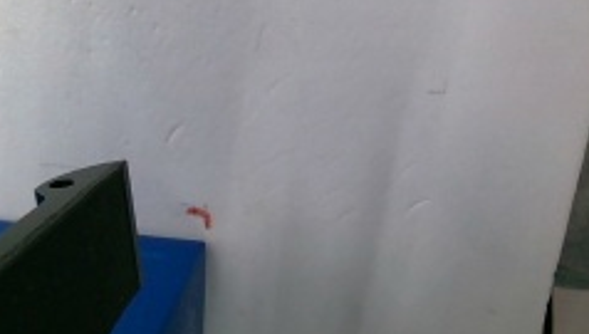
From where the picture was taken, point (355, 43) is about 8 inches away.
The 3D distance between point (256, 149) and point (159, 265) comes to 2 inches.
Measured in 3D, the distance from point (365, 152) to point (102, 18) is 4 inches.
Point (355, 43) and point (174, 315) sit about 4 inches from each other.
